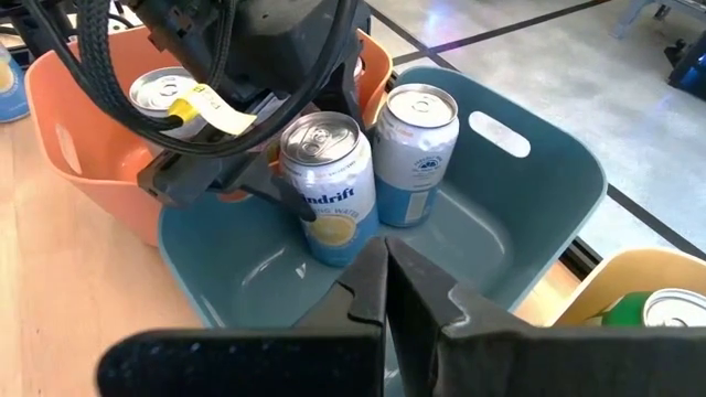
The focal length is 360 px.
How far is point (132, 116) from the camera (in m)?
0.15
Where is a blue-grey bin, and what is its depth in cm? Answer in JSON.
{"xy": [531, 175], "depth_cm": 30.2}
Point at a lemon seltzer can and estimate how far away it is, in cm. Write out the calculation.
Location: (327, 189)
Opposite edges: (302, 199), (373, 172)
Size in pixels = sqrt((373 - 302)**2 + (199 - 172)**2) = 76 px
Physical size ~ 5.3 cm
Depth = focal length * physical size / size in pixels = 360 * 5.3 / 76 = 25.1 cm
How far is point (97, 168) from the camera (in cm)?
35.2
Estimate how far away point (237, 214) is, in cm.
27.8
